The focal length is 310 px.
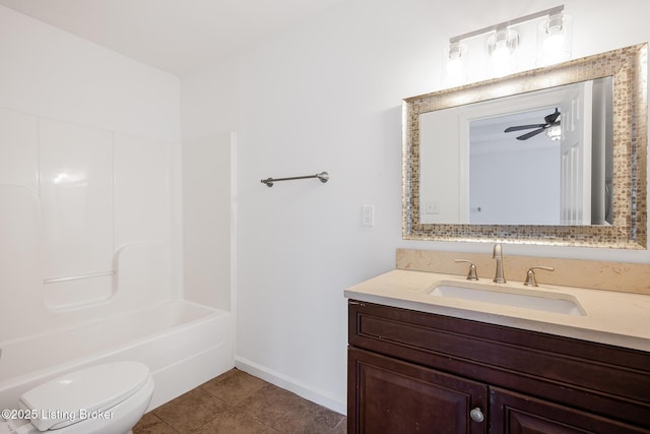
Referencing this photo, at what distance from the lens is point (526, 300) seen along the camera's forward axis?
1.19 metres

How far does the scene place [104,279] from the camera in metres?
2.27

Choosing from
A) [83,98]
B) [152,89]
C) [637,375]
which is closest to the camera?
[637,375]

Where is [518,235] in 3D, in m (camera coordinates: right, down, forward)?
(0.83, 0.08, 1.33)

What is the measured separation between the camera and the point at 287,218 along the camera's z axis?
6.70 ft

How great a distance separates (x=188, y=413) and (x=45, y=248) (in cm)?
138

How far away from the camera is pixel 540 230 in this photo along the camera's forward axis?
4.20ft

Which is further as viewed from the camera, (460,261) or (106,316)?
(106,316)

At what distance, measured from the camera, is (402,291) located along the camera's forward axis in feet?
3.78

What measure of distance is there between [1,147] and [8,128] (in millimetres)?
124

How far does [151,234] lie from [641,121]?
2969 millimetres

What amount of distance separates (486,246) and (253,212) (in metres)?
1.51

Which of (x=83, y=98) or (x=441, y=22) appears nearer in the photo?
(x=441, y=22)

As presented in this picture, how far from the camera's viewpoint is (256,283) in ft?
7.28

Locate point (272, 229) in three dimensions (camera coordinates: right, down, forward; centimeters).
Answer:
(-36, 8, 212)

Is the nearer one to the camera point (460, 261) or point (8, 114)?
point (460, 261)

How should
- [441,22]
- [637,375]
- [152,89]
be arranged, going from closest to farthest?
1. [637,375]
2. [441,22]
3. [152,89]

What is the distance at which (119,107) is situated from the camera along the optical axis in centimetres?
234

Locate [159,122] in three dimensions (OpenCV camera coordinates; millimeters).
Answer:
(-1388, -794, 2598)

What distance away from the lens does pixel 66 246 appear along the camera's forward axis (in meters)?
2.07

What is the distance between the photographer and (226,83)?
2.38 m

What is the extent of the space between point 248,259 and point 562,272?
1829 millimetres

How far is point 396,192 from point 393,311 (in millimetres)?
726
